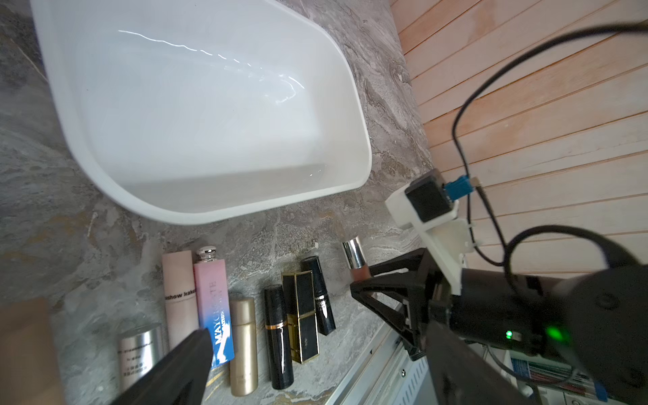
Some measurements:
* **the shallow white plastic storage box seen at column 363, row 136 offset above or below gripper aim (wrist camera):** 3.9 cm up
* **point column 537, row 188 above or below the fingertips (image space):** above
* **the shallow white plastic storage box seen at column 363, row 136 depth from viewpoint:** 25.6 cm
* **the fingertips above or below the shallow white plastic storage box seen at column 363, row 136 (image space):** below
